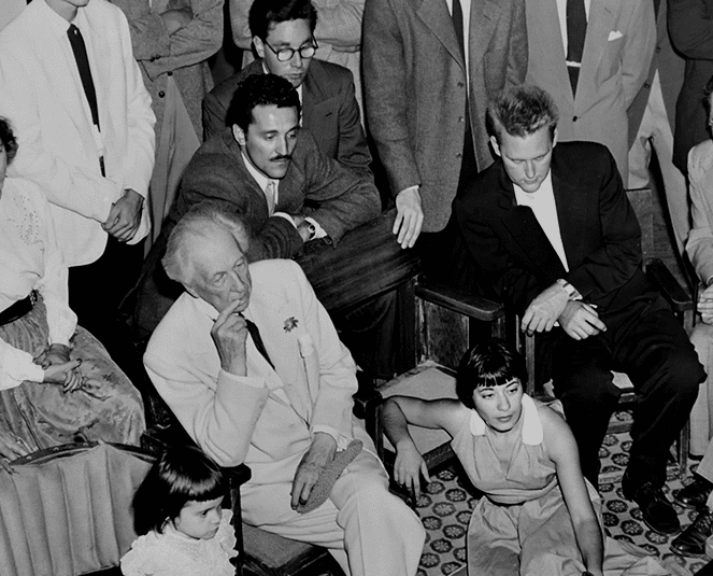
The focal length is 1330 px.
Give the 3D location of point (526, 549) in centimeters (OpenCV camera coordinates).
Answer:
(53, 81, 404)

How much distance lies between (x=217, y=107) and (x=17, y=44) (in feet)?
2.43

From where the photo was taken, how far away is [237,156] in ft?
15.4

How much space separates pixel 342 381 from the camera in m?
4.25

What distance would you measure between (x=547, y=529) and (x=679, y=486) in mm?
1038

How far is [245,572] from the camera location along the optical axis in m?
3.80

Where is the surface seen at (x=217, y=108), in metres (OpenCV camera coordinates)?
(-0.50, -0.64, 4.88)

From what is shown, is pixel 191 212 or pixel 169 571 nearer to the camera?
pixel 169 571

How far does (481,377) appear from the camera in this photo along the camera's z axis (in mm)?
3845

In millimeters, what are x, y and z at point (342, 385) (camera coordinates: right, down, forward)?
(-45, 316, 4249)

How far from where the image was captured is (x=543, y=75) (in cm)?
554

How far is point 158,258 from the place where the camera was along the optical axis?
4873 millimetres

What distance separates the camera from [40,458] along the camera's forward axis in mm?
3505

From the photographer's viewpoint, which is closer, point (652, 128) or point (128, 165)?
point (128, 165)

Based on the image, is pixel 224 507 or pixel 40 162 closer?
pixel 224 507

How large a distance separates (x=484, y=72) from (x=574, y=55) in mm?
422

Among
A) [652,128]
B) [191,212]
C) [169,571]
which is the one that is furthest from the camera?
[652,128]

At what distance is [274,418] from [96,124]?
62.5 inches

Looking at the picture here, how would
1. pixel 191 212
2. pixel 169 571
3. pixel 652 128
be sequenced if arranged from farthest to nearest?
pixel 652 128
pixel 191 212
pixel 169 571

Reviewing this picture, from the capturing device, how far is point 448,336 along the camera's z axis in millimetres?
4864

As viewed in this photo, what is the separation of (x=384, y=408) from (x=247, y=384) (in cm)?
56

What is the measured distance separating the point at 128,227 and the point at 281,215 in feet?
2.29

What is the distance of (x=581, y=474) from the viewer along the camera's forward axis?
398 centimetres
